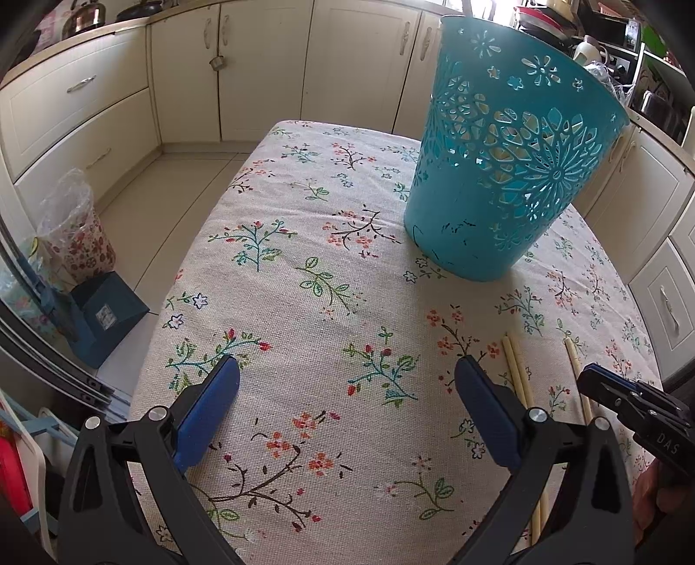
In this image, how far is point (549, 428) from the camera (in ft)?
0.177

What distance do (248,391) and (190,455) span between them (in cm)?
5.0

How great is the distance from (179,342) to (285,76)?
105.1cm

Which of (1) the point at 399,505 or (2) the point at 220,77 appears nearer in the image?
(1) the point at 399,505

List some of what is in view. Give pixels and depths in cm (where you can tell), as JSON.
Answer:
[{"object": "blue box", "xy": [104, 317]}, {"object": "teal cut-out basket", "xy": [508, 174], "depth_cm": 11.1}, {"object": "bagged floral bin", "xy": [74, 235]}]

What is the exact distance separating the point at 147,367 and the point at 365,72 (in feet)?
3.423

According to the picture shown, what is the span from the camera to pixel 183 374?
0.106m

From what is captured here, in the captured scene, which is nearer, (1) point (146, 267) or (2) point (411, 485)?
(2) point (411, 485)

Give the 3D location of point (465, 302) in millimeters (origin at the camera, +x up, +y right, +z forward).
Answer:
(-14, 81, 166)

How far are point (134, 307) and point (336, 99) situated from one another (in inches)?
38.19

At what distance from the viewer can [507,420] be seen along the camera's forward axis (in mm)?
65

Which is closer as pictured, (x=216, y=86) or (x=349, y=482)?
(x=349, y=482)

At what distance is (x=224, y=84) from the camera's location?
777mm

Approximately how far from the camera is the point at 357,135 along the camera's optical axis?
298 millimetres

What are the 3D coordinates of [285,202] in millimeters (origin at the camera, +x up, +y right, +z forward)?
(61, -46, 196)

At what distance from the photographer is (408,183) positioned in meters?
0.246

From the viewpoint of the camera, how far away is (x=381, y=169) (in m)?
0.253

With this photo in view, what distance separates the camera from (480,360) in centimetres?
14.0
